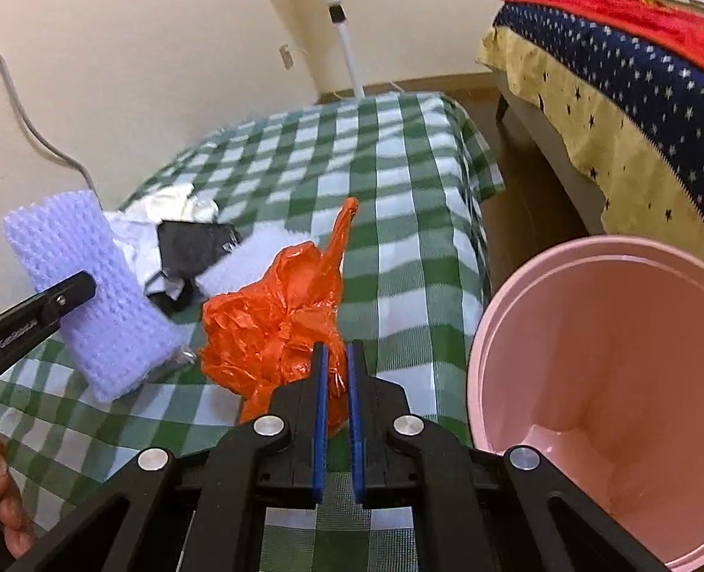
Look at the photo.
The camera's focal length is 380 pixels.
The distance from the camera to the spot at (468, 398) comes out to 190 mm.
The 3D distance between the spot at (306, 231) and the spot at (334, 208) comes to 35 mm.
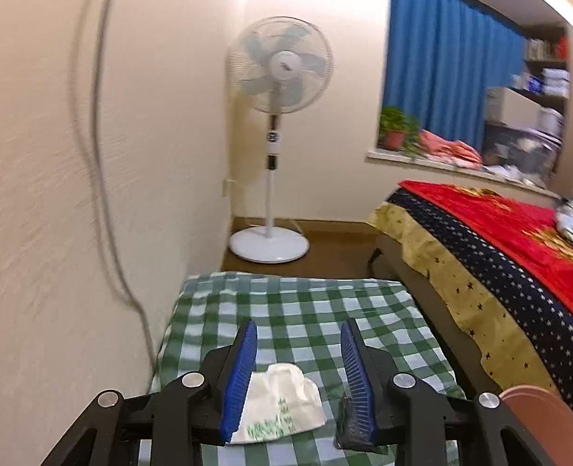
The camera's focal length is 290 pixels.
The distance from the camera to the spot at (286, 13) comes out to 1199 mm.
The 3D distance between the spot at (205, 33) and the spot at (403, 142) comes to 1544 mm.
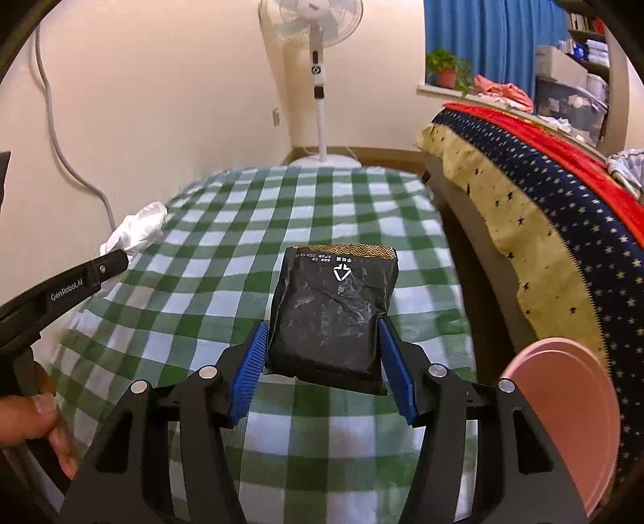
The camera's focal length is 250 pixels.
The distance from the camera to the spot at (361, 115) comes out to 1201 mm.
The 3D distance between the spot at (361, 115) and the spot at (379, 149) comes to 231 mm.
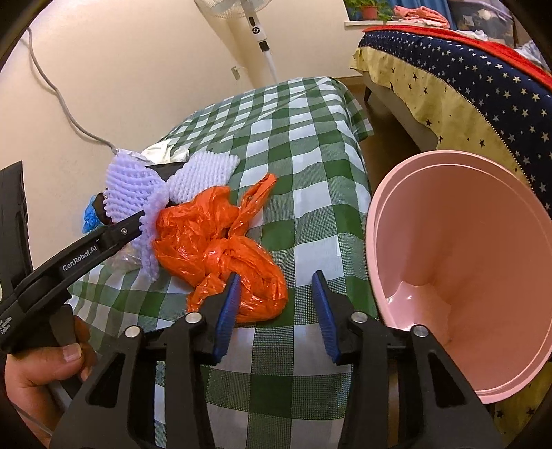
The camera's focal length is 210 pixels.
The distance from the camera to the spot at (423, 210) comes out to 212 mm.
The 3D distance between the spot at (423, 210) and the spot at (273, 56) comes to 1433 mm.
